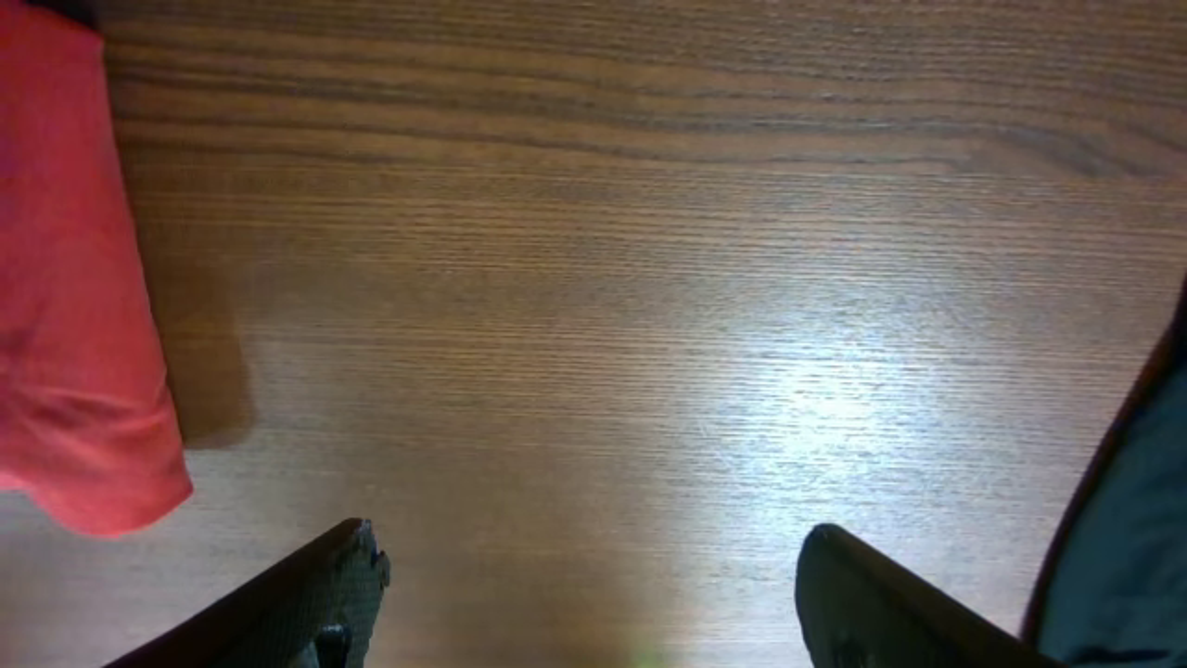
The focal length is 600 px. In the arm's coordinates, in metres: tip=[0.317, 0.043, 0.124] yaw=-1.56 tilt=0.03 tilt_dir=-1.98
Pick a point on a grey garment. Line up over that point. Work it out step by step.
Grey garment: pixel (1115, 613)
Going straight down, the gripper lands at: (581, 269)
Gap right in the picture ≈ 0.258 m
Gap up in the picture ≈ -0.174 m
Picture right, in the arm's axes = (cos(yaw), sin(yaw)) = (cos(-1.56), sin(-1.56)) = (0.011, -1.000)
Picture up, in the arm's axes = (-sin(yaw), cos(yaw)) = (1.000, 0.011)
Move = gap right × picture right + gap up × picture up = 0.258 × (0.011, -1.000) + (-0.174) × (1.000, 0.011) = (-0.171, -0.260) m
Goal = tip + move = (0.317, 0.043) + (-0.171, -0.260) = (0.146, -0.217) m
Length of the move = √((-0.171)² + (-0.260)²) = 0.311 m
Lined up to begin with (within 0.02 m)? 0.311 ≥ 0.02, so no
